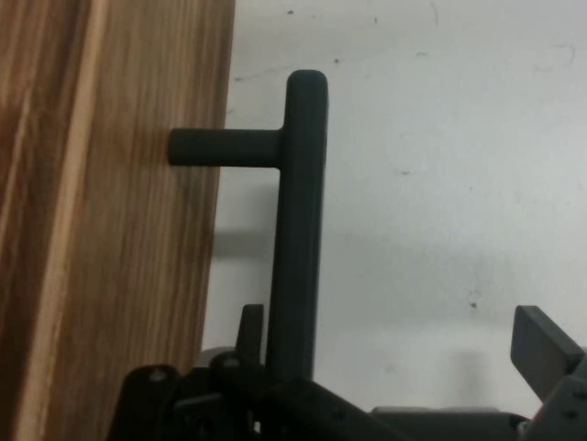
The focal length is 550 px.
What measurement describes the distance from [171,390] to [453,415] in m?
0.06

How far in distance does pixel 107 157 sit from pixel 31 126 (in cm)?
2.6

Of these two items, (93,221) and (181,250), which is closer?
(93,221)

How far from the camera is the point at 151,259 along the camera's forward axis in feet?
0.61

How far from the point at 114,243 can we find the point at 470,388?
0.15m

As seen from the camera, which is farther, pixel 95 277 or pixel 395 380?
pixel 395 380

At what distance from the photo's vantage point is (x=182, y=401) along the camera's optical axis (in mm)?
120

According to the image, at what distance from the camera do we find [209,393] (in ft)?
0.41

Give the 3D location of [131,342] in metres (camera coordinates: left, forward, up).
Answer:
(0.050, 0.172, -0.038)

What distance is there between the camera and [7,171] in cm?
12.6

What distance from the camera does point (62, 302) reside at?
13.5 cm

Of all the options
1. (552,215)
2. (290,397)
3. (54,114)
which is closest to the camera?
(290,397)

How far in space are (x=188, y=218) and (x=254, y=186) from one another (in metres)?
0.05

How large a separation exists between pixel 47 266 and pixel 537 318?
5.20 inches

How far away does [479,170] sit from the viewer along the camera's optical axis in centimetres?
24.8

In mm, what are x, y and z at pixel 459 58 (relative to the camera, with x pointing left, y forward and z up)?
(-77, 262, 76)

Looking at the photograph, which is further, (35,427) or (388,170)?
(388,170)

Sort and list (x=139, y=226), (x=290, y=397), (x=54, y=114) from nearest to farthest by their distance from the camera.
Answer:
(x=290, y=397), (x=54, y=114), (x=139, y=226)

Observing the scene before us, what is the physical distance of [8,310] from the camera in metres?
0.12

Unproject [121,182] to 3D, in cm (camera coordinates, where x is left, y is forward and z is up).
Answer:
(5.0, 16.1, 1.1)

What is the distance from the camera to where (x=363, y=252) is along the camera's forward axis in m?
0.25

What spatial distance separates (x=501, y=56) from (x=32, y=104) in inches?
8.20

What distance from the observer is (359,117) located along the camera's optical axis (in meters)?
0.26
